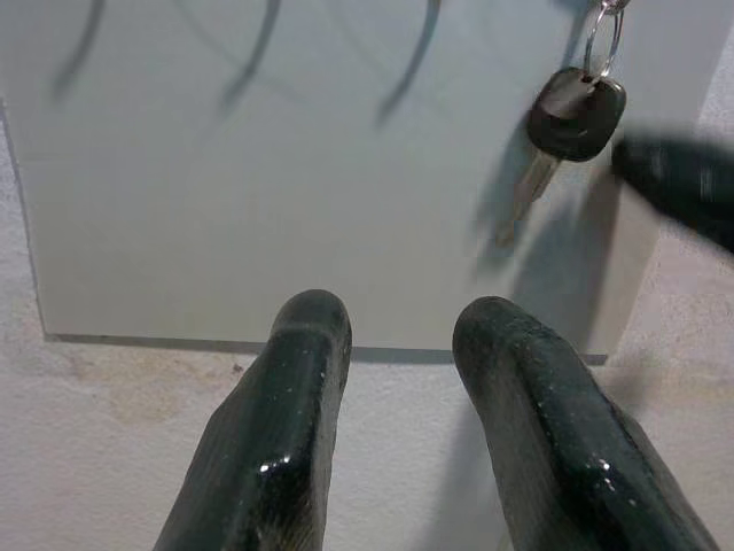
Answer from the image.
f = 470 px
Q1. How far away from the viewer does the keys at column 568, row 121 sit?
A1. Around 0.184 m.

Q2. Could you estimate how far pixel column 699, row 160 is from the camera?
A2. It's roughly 0.178 m from the lens.

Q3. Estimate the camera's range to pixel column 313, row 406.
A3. Roughly 0.064 m from the viewpoint.

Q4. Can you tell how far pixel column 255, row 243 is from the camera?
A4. That's 0.196 m.

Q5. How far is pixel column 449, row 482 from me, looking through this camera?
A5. 0.267 m, roughly.

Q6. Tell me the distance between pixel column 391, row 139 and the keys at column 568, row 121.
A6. Estimated: 0.071 m.

